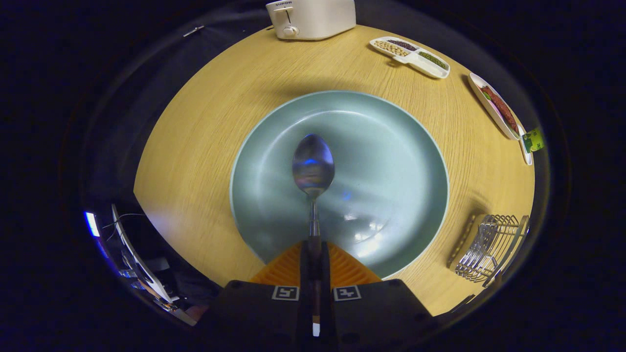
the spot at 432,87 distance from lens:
15.7 centimetres
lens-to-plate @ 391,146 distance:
14.2 centimetres
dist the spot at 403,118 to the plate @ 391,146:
3.6 centimetres
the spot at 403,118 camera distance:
12.7 centimetres
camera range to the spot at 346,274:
8.4 centimetres
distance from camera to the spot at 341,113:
14.6 centimetres
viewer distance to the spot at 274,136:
14.5 centimetres
